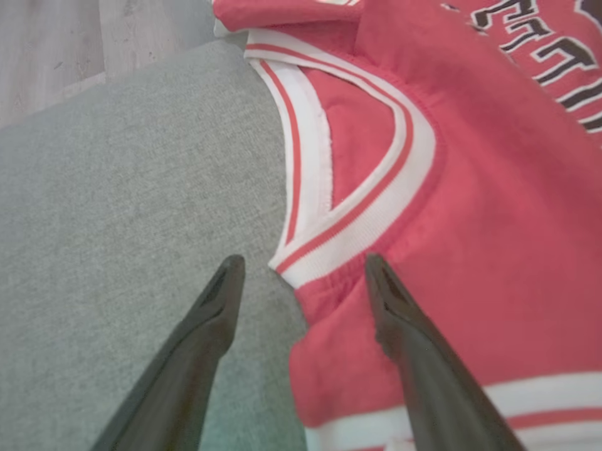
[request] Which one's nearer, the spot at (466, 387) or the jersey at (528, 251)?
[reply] the spot at (466, 387)
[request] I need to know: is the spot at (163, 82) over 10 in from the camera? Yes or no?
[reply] No
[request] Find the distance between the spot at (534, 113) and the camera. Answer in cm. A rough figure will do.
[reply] Looks like 11 cm.
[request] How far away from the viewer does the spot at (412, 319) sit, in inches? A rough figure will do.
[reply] Approximately 3 in.
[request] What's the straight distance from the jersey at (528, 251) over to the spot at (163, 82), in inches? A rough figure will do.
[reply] ~9 in
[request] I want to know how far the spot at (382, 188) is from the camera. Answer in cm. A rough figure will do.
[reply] Approximately 12 cm.
